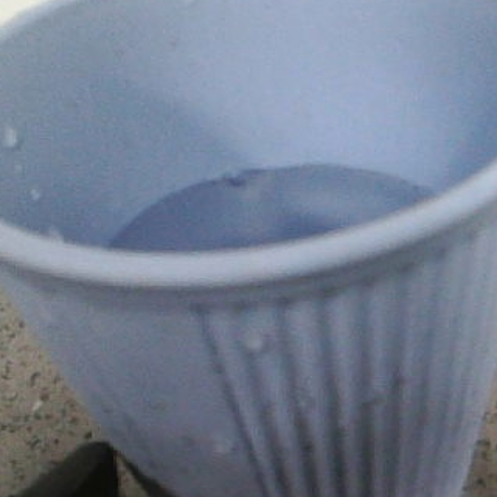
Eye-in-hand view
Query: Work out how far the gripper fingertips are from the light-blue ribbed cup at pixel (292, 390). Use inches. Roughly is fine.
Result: 2 in
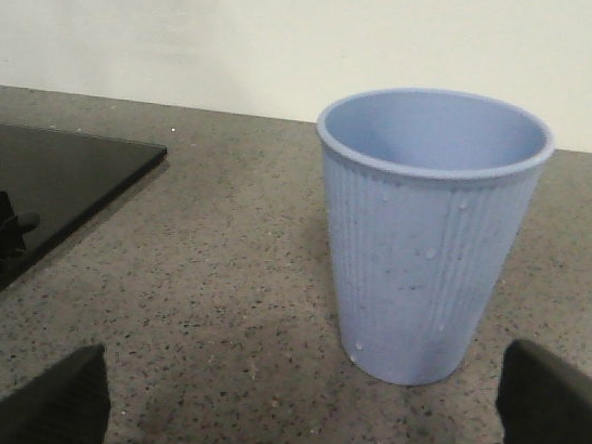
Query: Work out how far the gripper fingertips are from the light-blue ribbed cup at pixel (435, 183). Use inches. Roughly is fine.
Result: 3 in
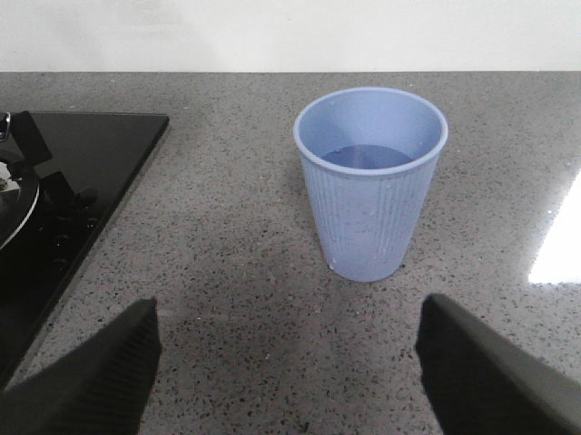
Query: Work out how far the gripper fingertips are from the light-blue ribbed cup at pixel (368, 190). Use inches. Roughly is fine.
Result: 5 in
